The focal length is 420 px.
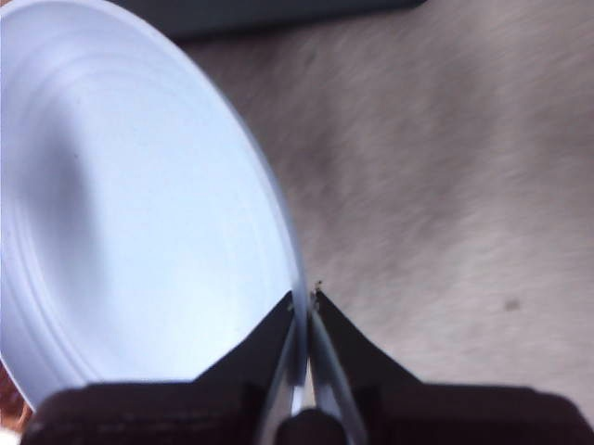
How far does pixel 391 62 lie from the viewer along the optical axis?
21.9cm

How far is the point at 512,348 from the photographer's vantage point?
0.647 feet

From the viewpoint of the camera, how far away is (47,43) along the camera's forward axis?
0.515 ft

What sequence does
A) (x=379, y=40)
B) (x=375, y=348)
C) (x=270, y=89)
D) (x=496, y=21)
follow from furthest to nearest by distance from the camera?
(x=270, y=89) → (x=379, y=40) → (x=496, y=21) → (x=375, y=348)

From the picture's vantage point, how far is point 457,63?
20.4 centimetres

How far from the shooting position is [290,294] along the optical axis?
0.124m

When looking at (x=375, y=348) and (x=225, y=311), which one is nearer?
(x=375, y=348)

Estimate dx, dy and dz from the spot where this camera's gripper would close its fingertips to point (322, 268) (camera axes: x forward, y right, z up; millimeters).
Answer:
(119, 10, 2)

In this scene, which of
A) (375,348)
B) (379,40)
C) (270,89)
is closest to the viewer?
(375,348)

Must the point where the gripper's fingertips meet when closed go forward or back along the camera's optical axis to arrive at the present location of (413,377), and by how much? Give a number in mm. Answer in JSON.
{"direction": "back", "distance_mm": 40}

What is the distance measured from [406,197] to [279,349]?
14.4 cm

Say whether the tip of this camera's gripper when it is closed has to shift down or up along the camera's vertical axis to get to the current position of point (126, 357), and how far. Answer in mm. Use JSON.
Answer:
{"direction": "down", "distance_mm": 34}

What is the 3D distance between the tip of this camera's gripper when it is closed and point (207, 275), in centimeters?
6.0

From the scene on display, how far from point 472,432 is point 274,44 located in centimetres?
24.1

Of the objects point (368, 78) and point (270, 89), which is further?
point (270, 89)

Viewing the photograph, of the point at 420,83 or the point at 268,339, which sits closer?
the point at 268,339

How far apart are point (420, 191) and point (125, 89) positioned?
143 mm

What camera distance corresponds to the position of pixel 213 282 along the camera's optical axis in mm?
166

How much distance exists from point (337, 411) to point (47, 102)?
16.9 centimetres

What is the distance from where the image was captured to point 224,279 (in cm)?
16.3

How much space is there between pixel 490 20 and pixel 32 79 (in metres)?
0.202

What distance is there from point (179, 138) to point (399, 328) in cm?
14.8

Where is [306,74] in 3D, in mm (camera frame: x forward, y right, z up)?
(241, 1, 85)

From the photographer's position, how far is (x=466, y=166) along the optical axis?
8.01 inches

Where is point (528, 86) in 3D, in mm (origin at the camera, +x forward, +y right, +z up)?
(190, 101, 61)

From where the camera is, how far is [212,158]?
14.6 centimetres

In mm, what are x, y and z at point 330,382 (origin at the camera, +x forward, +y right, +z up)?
(94, 6, -36)
